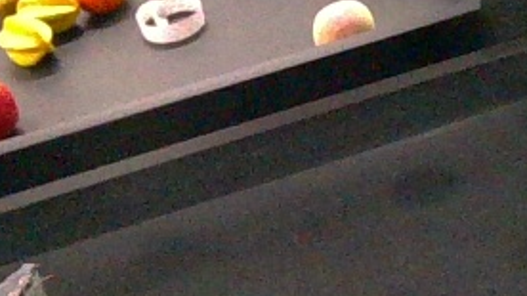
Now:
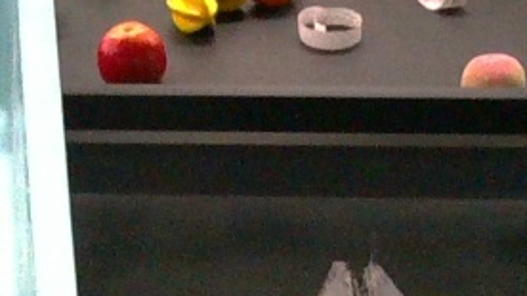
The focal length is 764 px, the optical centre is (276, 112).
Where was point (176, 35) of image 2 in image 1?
[18, 72]
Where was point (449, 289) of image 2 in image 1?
[364, 250]
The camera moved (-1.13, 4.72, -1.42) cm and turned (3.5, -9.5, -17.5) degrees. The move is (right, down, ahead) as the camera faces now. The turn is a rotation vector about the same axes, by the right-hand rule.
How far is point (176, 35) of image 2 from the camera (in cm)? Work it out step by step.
In image 1: (18, 72)
Lens distortion: small
With the camera's turn undone = (18, 72) rotated by (-3.5, 9.5, 17.5) degrees = (167, 65)
Disparity in y = 65 − 35 = 30 px
Pixels from centre = 65 − 112 = -47 px
Depth = (focal length × move down − pixels from centre × move ahead) / disparity = (764 × 4.72 − (-47) × (-1.42)) / 30 = (3606.08 − 66.74) / 30 = 3539.34 / 30 = 118.0 cm
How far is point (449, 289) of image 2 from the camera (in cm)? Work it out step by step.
In image 1: (364, 250)
Lens distortion: small
With the camera's turn undone = (364, 250) rotated by (-3.5, 9.5, 17.5) degrees = (441, 344)
Disparity in y = 344 − 289 = 55 px
Pixels from centre = 344 − 112 = 232 px
Depth = (focal length × move down − pixels from centre × move ahead) / disparity = (764 × 4.72 − 232 × (-1.42)) / 55 = (3606.08 − (-329.44)) / 55 = 3935.52 / 55 = 71.6 cm
